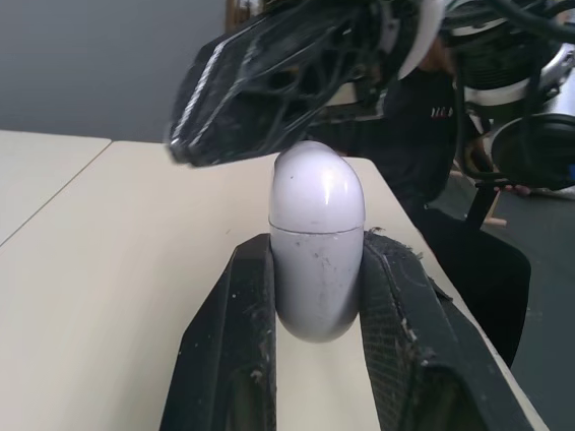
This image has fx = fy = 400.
Point (222, 304): more than 17 cm from the lens or not? Return a boolean.
Answer: false
Point (564, 127): more than 50 cm from the lens or not? Return a boolean.
Answer: false
Point (218, 292): more than 3.2 cm from the lens or not? Return a boolean.
Answer: true
Point (503, 133): more than 50 cm from the lens or not? Return a boolean.
Answer: false
Point (506, 45): more than 10 cm from the lens or not? Return a boolean.
Answer: true
